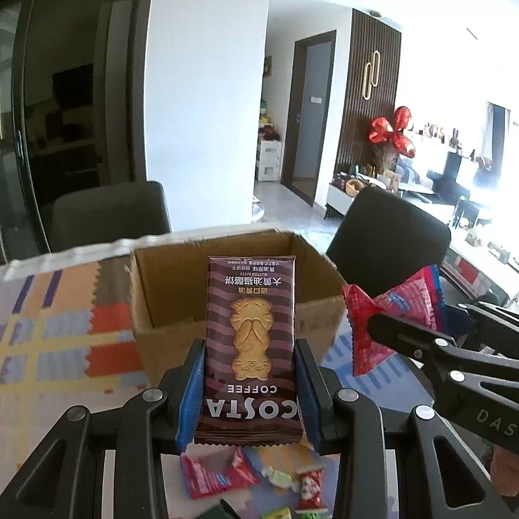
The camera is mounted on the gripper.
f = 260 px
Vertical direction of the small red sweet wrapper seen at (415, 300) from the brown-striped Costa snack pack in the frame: up
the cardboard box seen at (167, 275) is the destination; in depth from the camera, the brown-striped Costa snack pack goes farther
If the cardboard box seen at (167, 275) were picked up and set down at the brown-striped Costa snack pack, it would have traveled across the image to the right.
